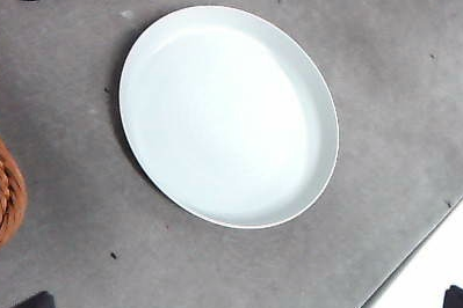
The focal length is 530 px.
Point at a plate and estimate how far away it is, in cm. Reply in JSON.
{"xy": [228, 115], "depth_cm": 42.3}
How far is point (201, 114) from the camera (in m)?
0.41
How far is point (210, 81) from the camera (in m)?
0.42
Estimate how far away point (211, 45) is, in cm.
43.4
